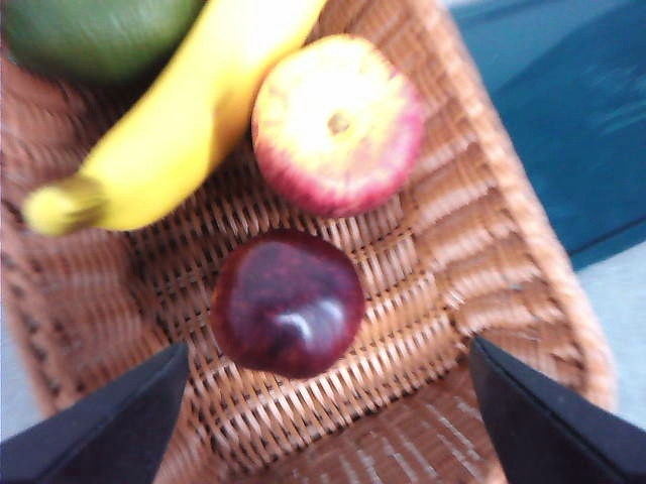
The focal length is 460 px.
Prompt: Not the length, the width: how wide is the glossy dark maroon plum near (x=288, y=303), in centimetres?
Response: 5.7 centimetres

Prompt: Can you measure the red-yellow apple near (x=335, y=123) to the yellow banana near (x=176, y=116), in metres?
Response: 0.064 metres

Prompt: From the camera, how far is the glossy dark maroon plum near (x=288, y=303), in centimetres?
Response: 16.0 centimetres

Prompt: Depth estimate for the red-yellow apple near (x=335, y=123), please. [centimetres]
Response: 17.0 centimetres

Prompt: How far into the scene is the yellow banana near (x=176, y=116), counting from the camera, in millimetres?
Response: 181 millimetres

